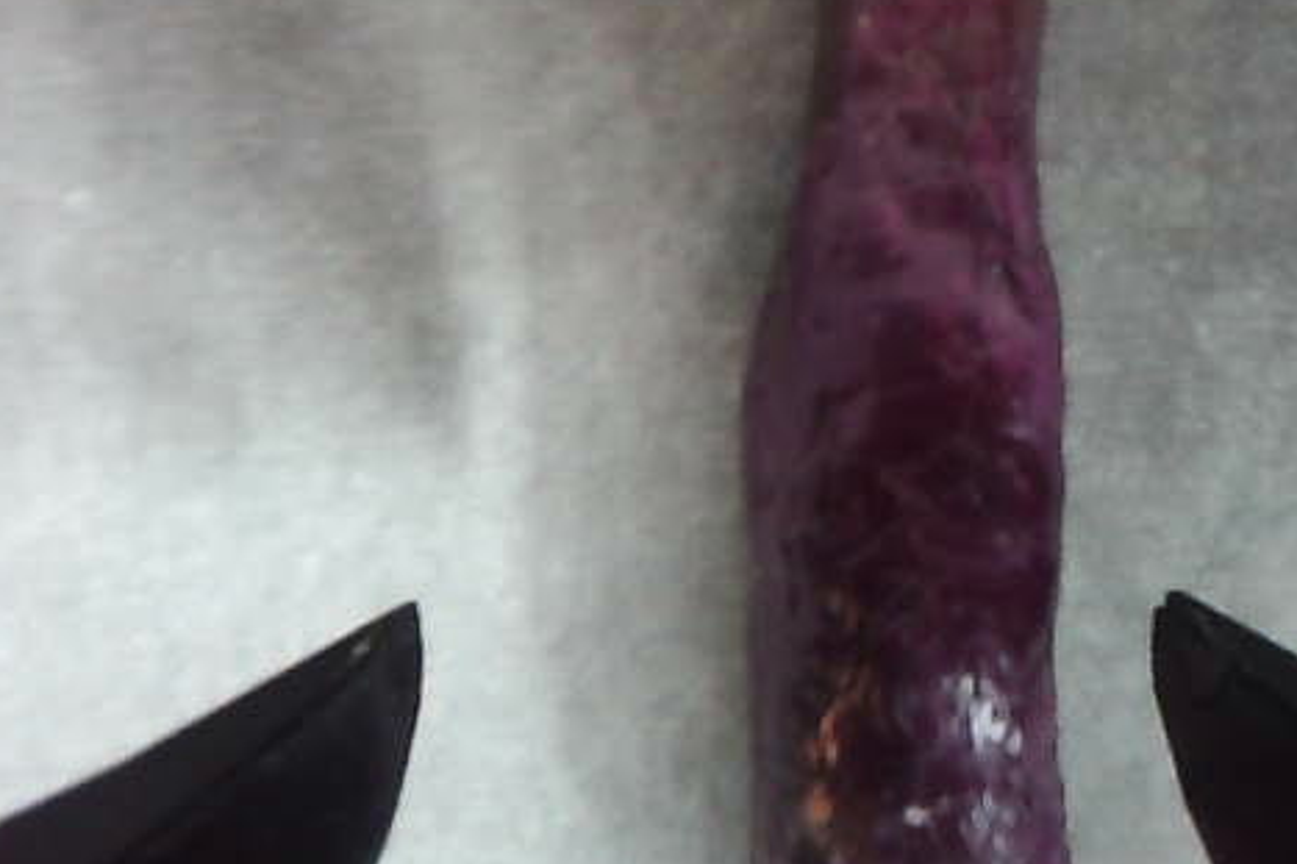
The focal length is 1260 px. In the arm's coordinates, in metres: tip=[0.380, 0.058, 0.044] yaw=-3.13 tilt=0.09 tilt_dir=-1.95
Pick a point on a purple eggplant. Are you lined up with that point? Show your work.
Purple eggplant: pixel (915, 551)
Where the gripper would land: (789, 640)
Gap right in the image ≈ 0.012 m
Gap up in the image ≈ 0.013 m
Image right, in the arm's axes = (cos(yaw), sin(yaw)) = (cos(-3.13), sin(-3.13)) = (-1.000, -0.012)
Image up, in the arm's axes = (-sin(yaw), cos(yaw)) = (0.012, -1.000)
Move = gap right * image right + gap up * image up = 0.012 * (-1.000, -0.012) + 0.013 * (0.012, -1.000) = (-0.012, -0.013) m
Target = tip + move = (0.380, 0.058) + (-0.012, -0.013) = (0.368, 0.045) m
Length of the move = sqrt((-0.012)^2 + (-0.013)^2) = 0.018 m
Lined up (within 0.02 m)? 0.018 < 0.02, so yes
